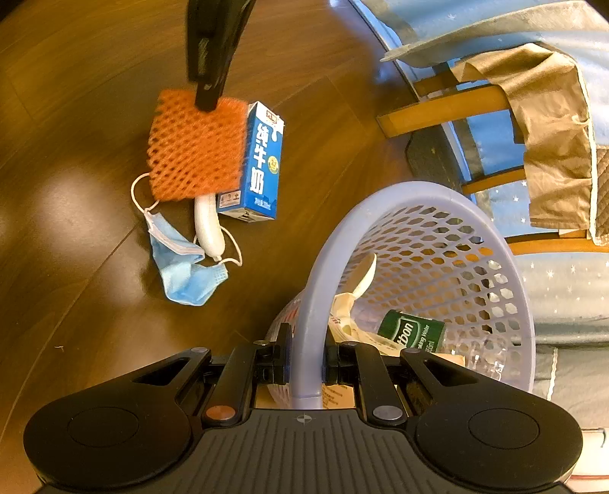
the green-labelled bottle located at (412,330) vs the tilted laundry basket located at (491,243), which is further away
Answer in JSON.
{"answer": "green-labelled bottle"}
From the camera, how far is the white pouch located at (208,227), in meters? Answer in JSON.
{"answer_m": 0.24}
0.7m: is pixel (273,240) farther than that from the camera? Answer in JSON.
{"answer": false}
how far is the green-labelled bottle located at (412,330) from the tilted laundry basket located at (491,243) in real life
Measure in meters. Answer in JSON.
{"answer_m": 0.09}
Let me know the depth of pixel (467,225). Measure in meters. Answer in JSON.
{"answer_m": 0.17}
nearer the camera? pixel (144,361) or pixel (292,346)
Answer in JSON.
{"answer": "pixel (292,346)"}
